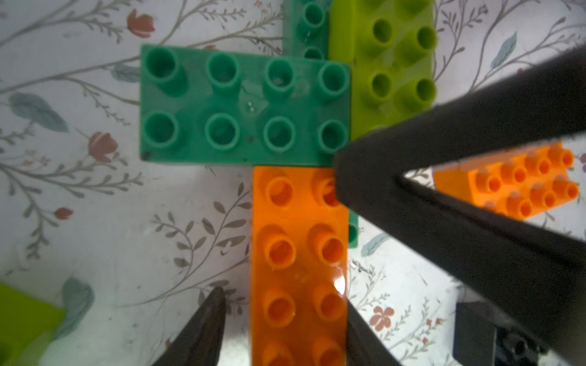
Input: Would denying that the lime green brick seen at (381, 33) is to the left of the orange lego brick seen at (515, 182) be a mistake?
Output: Yes
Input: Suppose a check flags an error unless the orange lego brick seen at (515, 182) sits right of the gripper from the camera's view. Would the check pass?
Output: Yes
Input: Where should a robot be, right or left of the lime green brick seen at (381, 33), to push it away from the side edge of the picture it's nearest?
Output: Right
